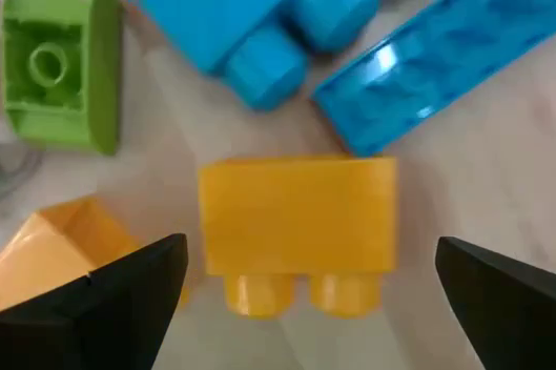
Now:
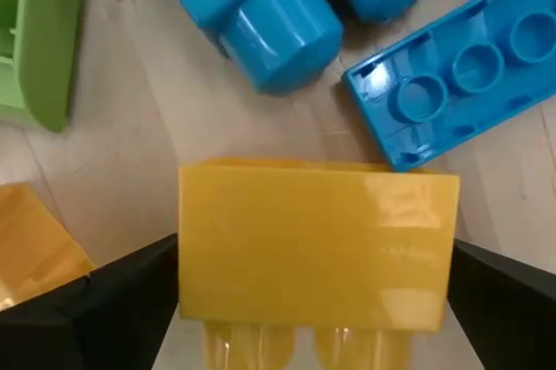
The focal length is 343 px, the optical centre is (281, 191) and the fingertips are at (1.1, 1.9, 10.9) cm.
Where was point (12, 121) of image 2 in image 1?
[80, 151]
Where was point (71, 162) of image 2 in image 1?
[123, 175]
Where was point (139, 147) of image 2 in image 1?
[170, 159]
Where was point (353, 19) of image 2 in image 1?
[317, 49]
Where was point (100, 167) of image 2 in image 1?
[144, 177]
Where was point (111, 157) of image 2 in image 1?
[151, 168]
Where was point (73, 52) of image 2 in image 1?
[115, 96]
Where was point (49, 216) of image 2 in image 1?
[110, 218]
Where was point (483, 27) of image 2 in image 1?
[415, 43]
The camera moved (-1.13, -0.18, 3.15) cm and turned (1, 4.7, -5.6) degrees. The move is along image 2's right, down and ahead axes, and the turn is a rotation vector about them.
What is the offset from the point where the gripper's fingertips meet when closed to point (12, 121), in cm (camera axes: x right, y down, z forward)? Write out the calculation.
Match in image 1: (80, 151)
Lens distortion: small
Corrected for the turn = (80, 151) rotated by (-1, -4.7, 5.6) degrees = (46, 133)
Disparity in x = 46 - 12 = 34 px
Pixels from centre = 46 - 281 = -235 px
Depth = (focal length · move right - pixels from centre · move ahead) / disparity = (343 · (-1.13) - (-235) · 3.15) / 34 = (-387.59 - (-740.25)) / 34 = 352.66 / 34 = 10.4 cm
Right of the camera ≈ -8.3 cm
Down from the camera ≈ -2.2 cm
From the fingertips = (right, down, depth) - fingertips = (-8.3, -2.2, 10.4) - (1.1, 1.9, 10.9) = (-9.4, -4.1, -0.5) cm
Is that point where the fingertips would close? no
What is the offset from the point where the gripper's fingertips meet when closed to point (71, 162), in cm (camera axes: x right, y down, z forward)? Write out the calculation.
Match in image 1: (123, 175)
Lens distortion: small
Corrected for the turn = (123, 175) rotated by (-1, -4.7, 5.6) degrees = (90, 163)
Disparity in x = 90 - 71 = 19 px
Pixels from centre = 90 - 281 = -191 px
Depth = (focal length · move right - pixels from centre · move ahead) / disparity = (343 · (-1.13) - (-191) · 3.15) / 19 = (-387.59 - (-601.65)) / 19 = 214.06 / 19 = 11.3 cm
Right of the camera = (x - centre x) · depth / focal length = (71 - 281) · 11.3 / 343 = -6.9 cm
Down from the camera = (y - centre y) · depth / focal length = (162 - 191) · 11.3 / 343 = -1.0 cm
From the fingertips = (right, down, depth) - fingertips = (-6.9, -1.0, 11.3) - (1.1, 1.9, 10.9) = (-8.0, -2.9, 0.4) cm
Is that point where the fingertips would close? no
